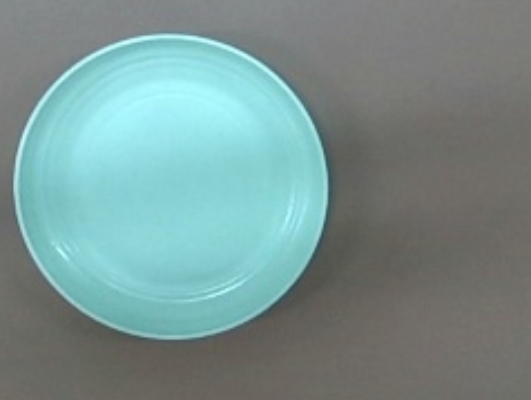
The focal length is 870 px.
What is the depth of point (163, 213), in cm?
57.2
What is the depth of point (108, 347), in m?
0.592
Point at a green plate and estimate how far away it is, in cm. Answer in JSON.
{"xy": [168, 177], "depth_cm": 56.8}
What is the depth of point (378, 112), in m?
0.571
